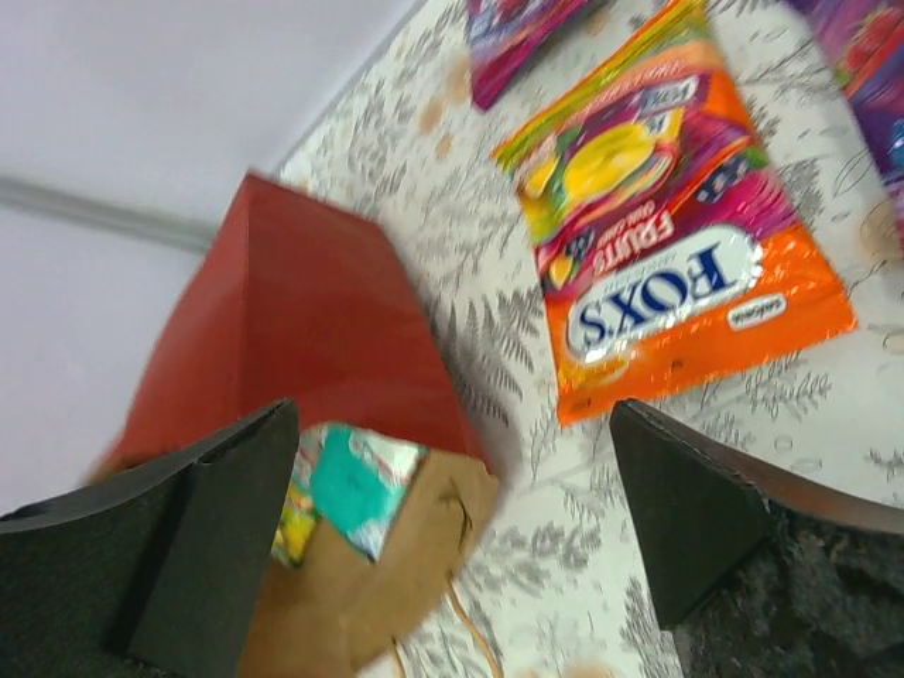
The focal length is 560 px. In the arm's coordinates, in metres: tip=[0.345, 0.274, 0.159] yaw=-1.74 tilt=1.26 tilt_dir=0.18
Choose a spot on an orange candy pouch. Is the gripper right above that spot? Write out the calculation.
Orange candy pouch: at (685, 276)
Spot straight below the gripper: (704, 438)
Error right in the image ≈ 0.008 m, ignoring height (the point only appears left of the landing spot because of the viewpoint)
Error up in the image ≈ 0.069 m
Image right, in the arm's axes = (cos(yaw), sin(yaw)) = (cos(-1.74), sin(-1.74)) = (-0.168, -0.986)
Image up, in the arm's axes = (-sin(yaw), cos(yaw)) = (0.986, -0.168)
Move = error right * image right + error up * image up = 0.008 * (-0.168, -0.986) + 0.069 * (0.986, -0.168) = (0.067, -0.019) m
Goal = tip + move = (0.345, 0.274) + (0.067, -0.019) = (0.412, 0.255) m
Distance to move = sqrt(0.067^2 + (-0.019)^2) = 0.070 m
Lined up (within 0.02 m)? 0.070 >= 0.02, so no
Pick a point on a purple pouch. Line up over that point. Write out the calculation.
Purple pouch: at (858, 34)
Spot straight below the gripper: (704, 438)
Error right in the image ≈ 0.084 m
Error up in the image ≈ 0.144 m
Image right, in the arm's axes = (cos(yaw), sin(yaw)) = (cos(-1.74), sin(-1.74)) = (-0.168, -0.986)
Image up, in the arm's axes = (-sin(yaw), cos(yaw)) = (0.986, -0.168)
Move = error right * image right + error up * image up = 0.084 * (-0.168, -0.986) + 0.144 * (0.986, -0.168) = (0.128, -0.107) m
Goal = tip + move = (0.345, 0.274) + (0.128, -0.107) = (0.473, 0.167) m
Distance to move = sqrt(0.128^2 + (-0.107)^2) = 0.167 m
Already lined up (within 0.02 m)? 0.167 >= 0.02, so no
